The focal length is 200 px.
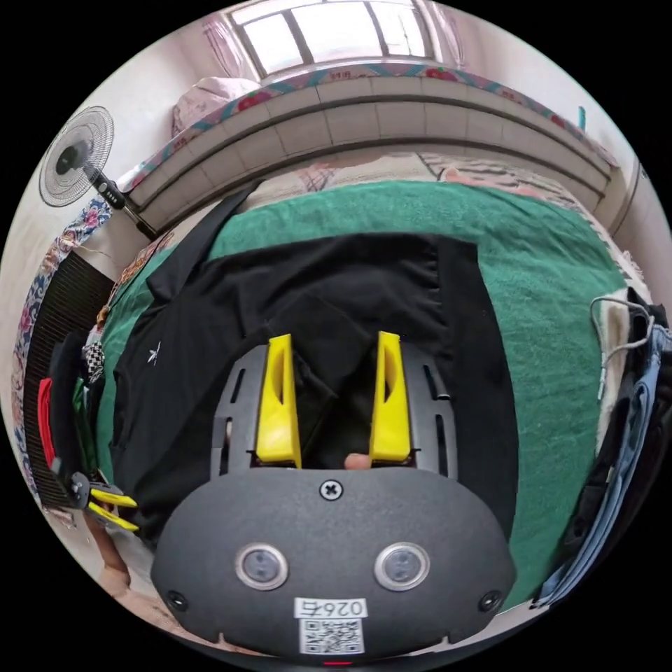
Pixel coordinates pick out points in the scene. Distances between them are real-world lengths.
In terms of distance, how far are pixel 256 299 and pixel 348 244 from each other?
171mm

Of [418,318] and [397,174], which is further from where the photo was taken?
[397,174]

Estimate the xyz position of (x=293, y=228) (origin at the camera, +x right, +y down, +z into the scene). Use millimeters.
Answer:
(-90, -221, 347)

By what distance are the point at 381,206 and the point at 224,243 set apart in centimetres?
36.2

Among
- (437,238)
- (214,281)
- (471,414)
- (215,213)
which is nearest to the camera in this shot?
(471,414)

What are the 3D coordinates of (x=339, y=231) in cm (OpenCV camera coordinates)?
(0.1, -19.3, 31.7)

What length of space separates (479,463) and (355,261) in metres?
0.305

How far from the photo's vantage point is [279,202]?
39.8cm

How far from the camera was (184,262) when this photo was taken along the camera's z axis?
0.399m

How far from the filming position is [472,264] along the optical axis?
0.771ft

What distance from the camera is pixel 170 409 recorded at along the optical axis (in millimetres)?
265

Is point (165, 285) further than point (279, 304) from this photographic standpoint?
Yes

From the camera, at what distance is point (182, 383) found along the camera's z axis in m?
0.276

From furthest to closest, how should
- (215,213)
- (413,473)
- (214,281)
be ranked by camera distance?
(215,213), (214,281), (413,473)

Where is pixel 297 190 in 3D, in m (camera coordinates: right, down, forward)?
(-0.118, -0.422, 0.451)

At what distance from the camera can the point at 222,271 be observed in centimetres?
34.4

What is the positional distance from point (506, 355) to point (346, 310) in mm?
216

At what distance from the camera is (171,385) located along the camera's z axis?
0.924 feet

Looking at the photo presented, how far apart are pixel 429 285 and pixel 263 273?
0.267m

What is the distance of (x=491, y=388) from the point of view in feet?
0.576

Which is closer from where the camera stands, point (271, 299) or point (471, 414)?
point (471, 414)

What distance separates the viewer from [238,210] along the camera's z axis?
0.475 metres

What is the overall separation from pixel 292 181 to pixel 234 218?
22.1 cm
